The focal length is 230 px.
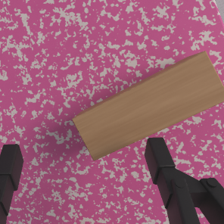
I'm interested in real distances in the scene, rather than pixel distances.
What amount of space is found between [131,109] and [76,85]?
6.1 cm

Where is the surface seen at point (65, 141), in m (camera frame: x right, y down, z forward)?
(-0.041, 0.026, 0.199)

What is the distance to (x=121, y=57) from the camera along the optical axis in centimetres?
18.7

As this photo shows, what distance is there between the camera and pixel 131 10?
18.2cm

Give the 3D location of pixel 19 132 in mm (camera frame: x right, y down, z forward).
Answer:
(-85, 18, 199)

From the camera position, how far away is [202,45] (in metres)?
0.184

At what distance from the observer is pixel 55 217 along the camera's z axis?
8.24 inches

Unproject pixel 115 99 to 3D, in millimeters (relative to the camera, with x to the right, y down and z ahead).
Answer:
(2, -8, 153)

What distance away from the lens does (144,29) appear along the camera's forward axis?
0.183m

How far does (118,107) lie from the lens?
0.504ft

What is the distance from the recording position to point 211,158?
196 mm

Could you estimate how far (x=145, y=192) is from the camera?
0.202 metres

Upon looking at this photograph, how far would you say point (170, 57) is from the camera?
0.610 ft
